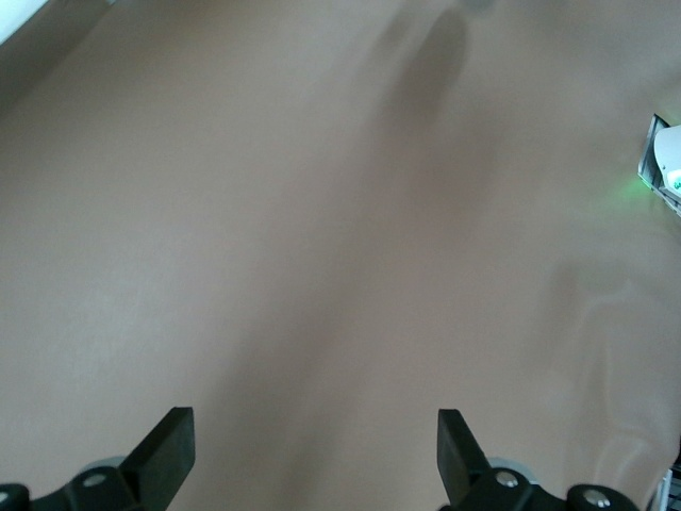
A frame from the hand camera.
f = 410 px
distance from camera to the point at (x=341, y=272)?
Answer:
55.8 cm.
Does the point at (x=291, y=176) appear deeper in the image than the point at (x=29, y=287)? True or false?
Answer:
True.
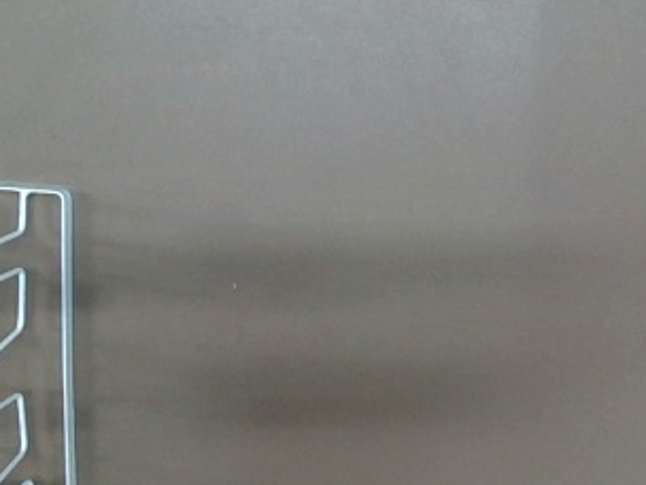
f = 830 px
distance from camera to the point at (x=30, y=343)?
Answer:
57.4 cm.
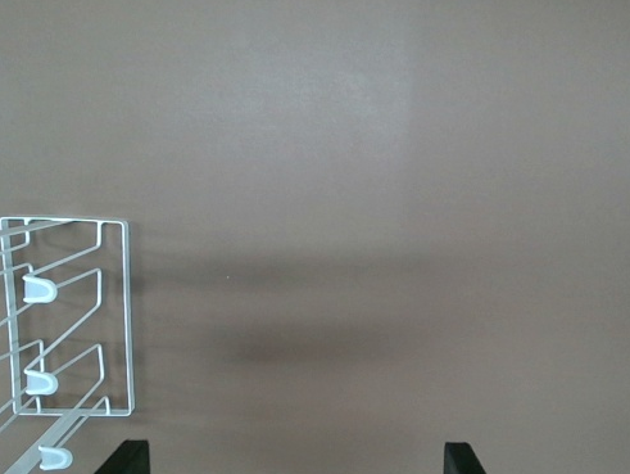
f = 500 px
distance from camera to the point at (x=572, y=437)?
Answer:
59.1 cm.
